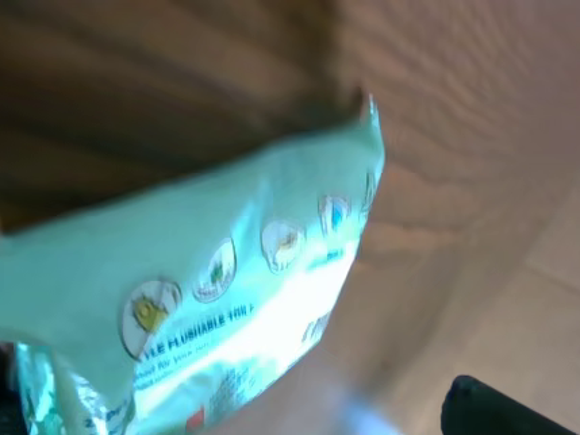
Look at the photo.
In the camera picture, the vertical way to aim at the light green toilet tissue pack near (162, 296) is up.
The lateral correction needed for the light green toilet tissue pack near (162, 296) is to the left.
